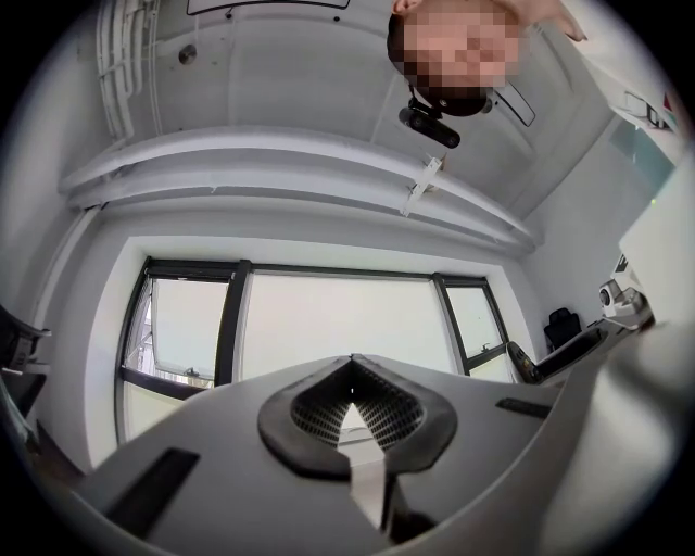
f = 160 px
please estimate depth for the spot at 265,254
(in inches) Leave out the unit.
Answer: 40.4
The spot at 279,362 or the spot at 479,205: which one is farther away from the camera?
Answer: spot at 479,205
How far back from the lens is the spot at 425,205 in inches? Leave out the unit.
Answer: 40.7
